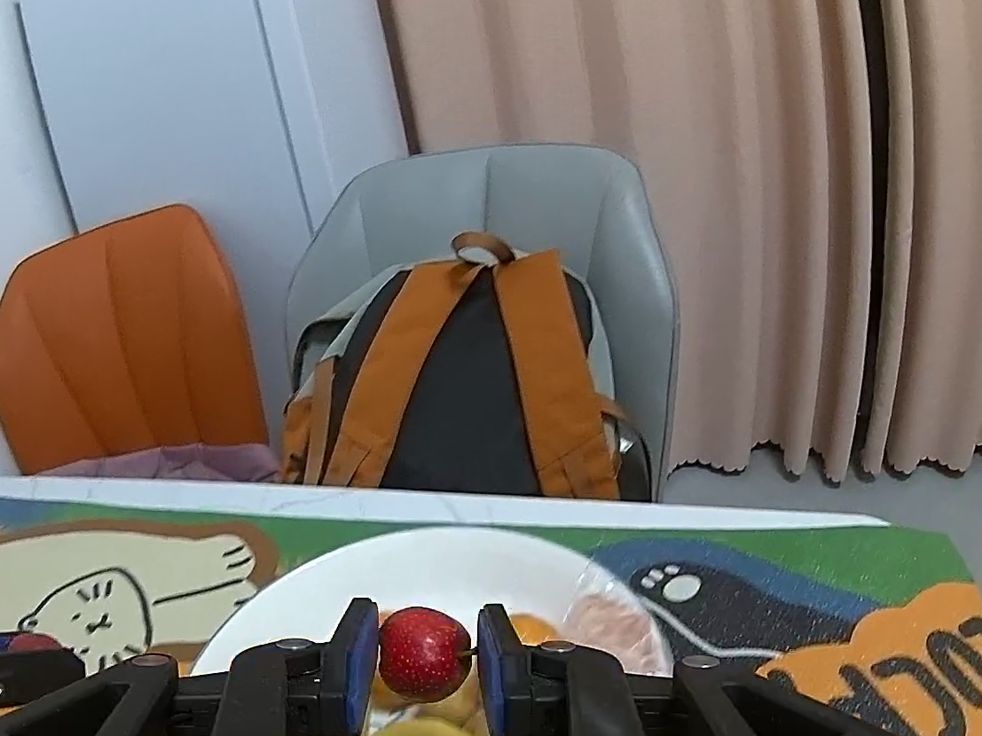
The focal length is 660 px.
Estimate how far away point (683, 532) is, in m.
0.356
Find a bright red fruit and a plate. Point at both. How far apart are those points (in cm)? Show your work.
Bright red fruit: pixel (424, 649), depth ≈ 12.9 cm
Plate: pixel (449, 569), depth ≈ 32.4 cm
Difference in the image plane ≈ 2.0 cm
Depth difference = 32.4 − 12.9 = 19.5 cm
Distance = √(difference in the image plane² + depth difference²) = √(2.0² + 19.5²) = 19.6 cm
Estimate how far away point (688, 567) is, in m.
0.331
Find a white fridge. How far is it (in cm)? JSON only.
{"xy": [208, 49], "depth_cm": 84.2}
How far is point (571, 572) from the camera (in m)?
0.295
